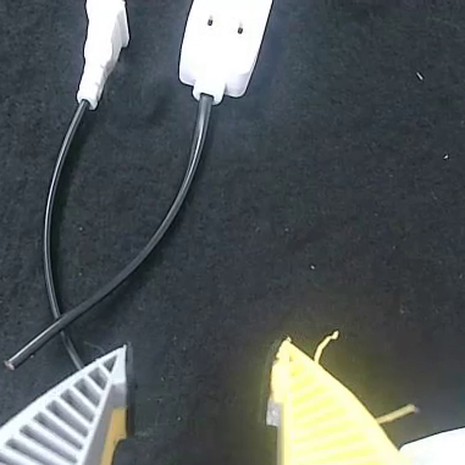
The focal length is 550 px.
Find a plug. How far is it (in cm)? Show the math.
Pixel: (223, 29)
Edges: (184, 37), (256, 55)
Span in the image = sqrt((256 - 184)^2 + (55 - 37)^2) = 74 px
Physical span ≈ 3.1 cm
Distance = focal length * physical span / span in the image = 550 * 3.1 / 74 = 23.0 cm
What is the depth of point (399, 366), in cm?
19.5
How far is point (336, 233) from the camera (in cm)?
21.6
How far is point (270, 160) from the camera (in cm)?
22.8
